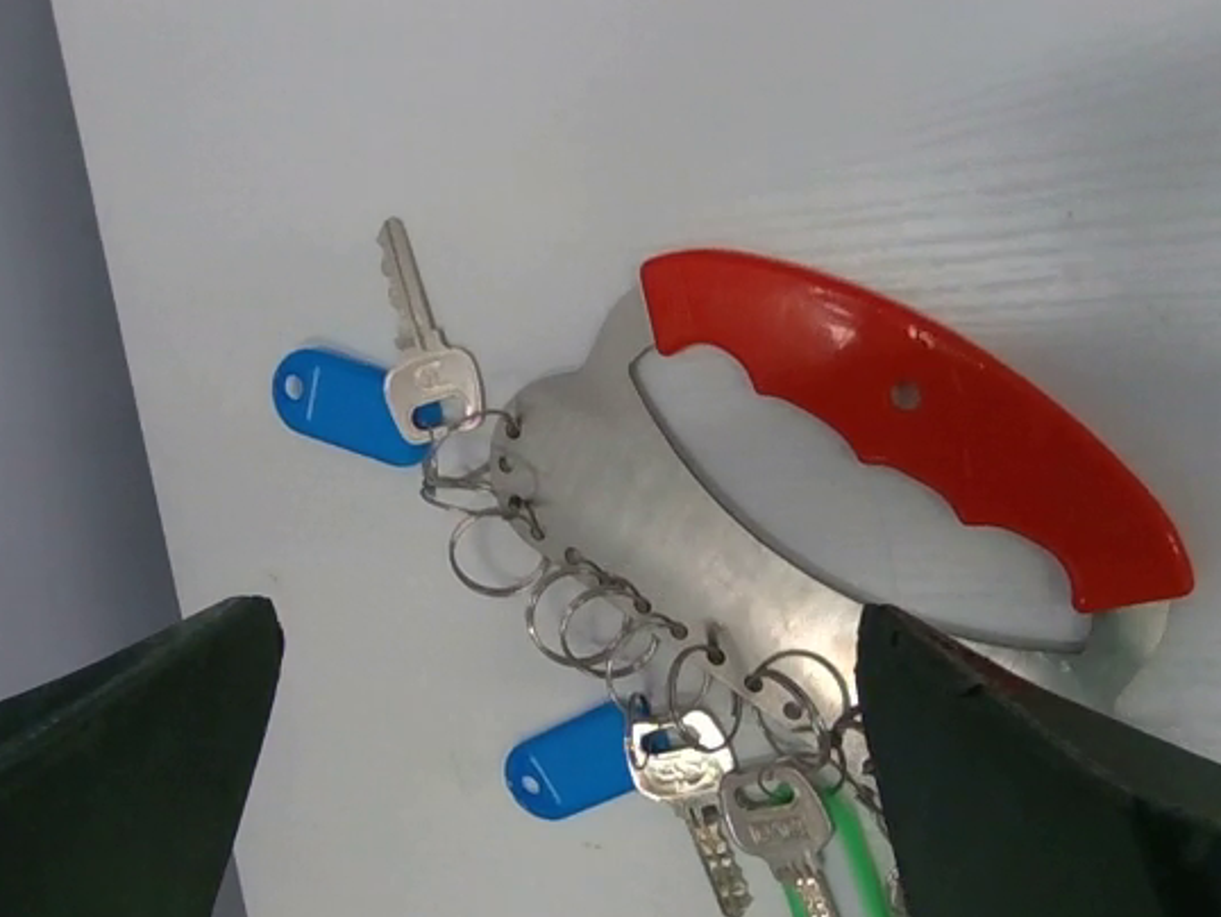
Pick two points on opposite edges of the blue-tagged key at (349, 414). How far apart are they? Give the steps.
True size ≈ 2.2 cm
Opposite edges: (339, 445), (367, 363)
Apparent size = √((367 - 339)² + (445 - 363)²) = 87 px
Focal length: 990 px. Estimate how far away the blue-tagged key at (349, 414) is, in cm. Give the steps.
Distance = focal length × true size / apparent size = 990 × 2.2 / 87 = 25.0 cm
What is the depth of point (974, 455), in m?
0.18
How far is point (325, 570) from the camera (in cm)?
26.6
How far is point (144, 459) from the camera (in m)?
0.31
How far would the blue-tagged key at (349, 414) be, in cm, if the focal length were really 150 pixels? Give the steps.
Distance = focal length × true size / apparent size = 150 × 2.2 / 87 = 3.8 cm
